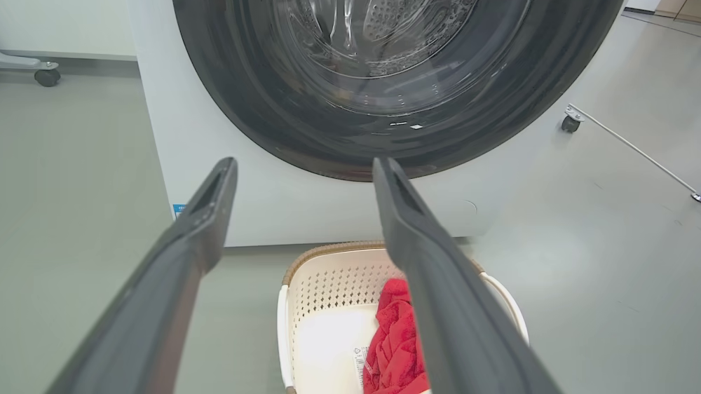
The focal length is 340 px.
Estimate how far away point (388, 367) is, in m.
0.460
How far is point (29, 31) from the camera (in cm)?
107.1
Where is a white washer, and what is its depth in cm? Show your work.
Pixel: (369, 23)
Endpoints: (140, 67), (584, 67)
Size in pixels = 584 - 140 = 444 px
Real size ≈ 56.8 cm
Depth = focal length * real size / size in pixels = 340 * 56.8 / 444 = 43.5 cm
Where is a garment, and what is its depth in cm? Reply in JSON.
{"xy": [395, 375], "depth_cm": 44.7}
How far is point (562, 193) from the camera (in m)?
0.935
